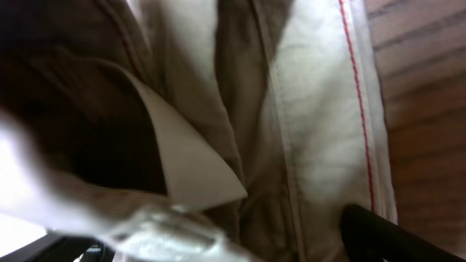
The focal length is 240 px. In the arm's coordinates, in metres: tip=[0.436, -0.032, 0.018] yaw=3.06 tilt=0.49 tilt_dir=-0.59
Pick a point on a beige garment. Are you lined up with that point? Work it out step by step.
Beige garment: at (258, 65)
Spot straight below the gripper: (245, 199)
Error right in the picture: about 0.003 m
Error up in the picture: about 0.060 m
Picture right, in the arm's axes = (cos(yaw), sin(yaw)) = (cos(3.06), sin(3.06)) = (-0.997, 0.082)
Picture up, in the arm's axes = (-sin(yaw), cos(yaw)) = (-0.082, -0.997)
Move = error right * picture right + error up * picture up = 0.003 * (-0.997, 0.082) + 0.060 * (-0.082, -0.997) = (-0.008, -0.060) m
Target = tip + move = (0.436, -0.032) + (-0.008, -0.060) = (0.428, -0.092) m
Length of the move = sqrt((-0.008)^2 + (-0.060)^2) = 0.061 m
Lined up (within 0.02 m)? 0.061 >= 0.02, so no
